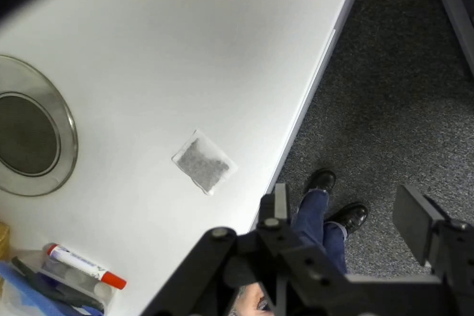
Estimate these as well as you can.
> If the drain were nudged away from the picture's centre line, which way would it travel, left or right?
left
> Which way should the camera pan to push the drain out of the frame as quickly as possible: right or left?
right
